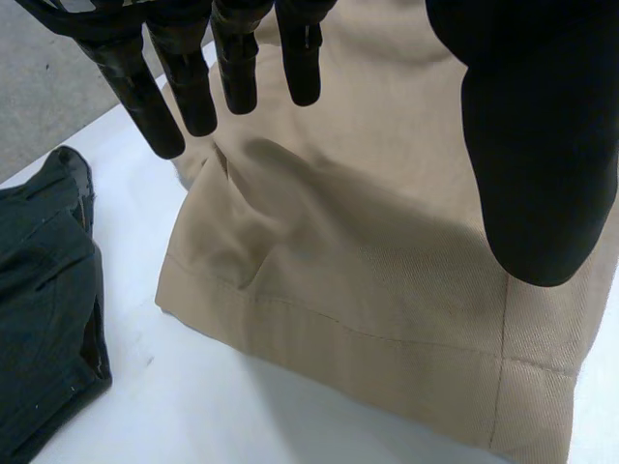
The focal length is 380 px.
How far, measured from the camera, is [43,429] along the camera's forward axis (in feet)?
0.663

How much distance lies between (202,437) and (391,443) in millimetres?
88

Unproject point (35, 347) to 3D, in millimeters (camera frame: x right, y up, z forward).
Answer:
(-174, -71, 238)

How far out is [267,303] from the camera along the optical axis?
0.672 ft

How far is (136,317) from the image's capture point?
0.809ft

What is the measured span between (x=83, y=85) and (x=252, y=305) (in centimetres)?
62.4

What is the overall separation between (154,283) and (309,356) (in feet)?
0.446

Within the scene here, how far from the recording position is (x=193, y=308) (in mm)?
227

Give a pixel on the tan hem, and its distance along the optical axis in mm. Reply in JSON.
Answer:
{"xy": [290, 322], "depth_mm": 196}

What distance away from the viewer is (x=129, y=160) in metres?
0.437

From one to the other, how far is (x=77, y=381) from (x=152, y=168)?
9.63 inches

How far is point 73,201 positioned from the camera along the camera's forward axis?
1.258 feet

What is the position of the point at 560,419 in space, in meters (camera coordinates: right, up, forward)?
(0.092, -0.068, 0.138)

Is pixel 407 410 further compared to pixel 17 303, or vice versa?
pixel 17 303

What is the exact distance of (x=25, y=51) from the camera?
22.72 inches

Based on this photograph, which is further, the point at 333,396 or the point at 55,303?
the point at 55,303

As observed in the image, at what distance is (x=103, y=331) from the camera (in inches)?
9.79

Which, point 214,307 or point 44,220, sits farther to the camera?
point 44,220
